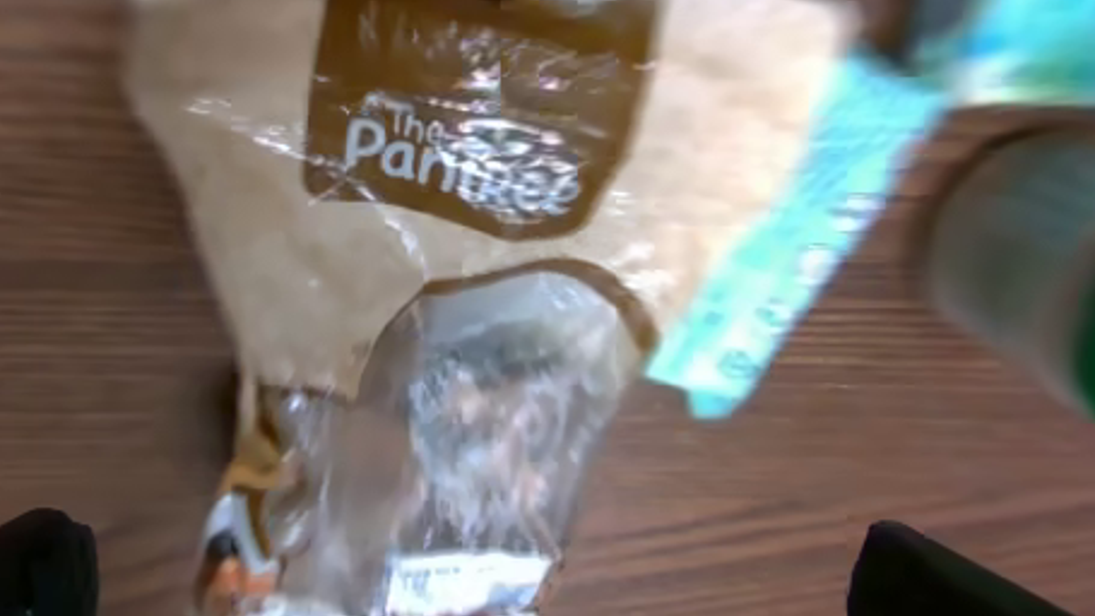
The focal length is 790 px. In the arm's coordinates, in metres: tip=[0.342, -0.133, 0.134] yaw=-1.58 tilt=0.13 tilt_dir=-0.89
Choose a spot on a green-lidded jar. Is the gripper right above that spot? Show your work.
Green-lidded jar: at (1079, 241)
Going straight down, the gripper lands at: (420, 278)
Error right in the picture ~ 0.155 m
Error up in the picture ~ 0.010 m
Picture right, in the arm's axes = (cos(yaw), sin(yaw)) = (cos(-1.58), sin(-1.58)) = (-0.009, -1.000)
Picture up, in the arm's axes = (-sin(yaw), cos(yaw)) = (1.000, -0.009)
Move = error right * picture right + error up * picture up = 0.155 * (-0.009, -1.000) + 0.010 * (1.000, -0.009) = (0.009, -0.155) m
New position = tip + move = (0.342, -0.133) + (0.009, -0.155) = (0.351, -0.288) m
Distance to move = sqrt(0.009**2 + (-0.155)**2) = 0.155 m
Lined up (within 0.02 m)? 0.155 >= 0.02, so no
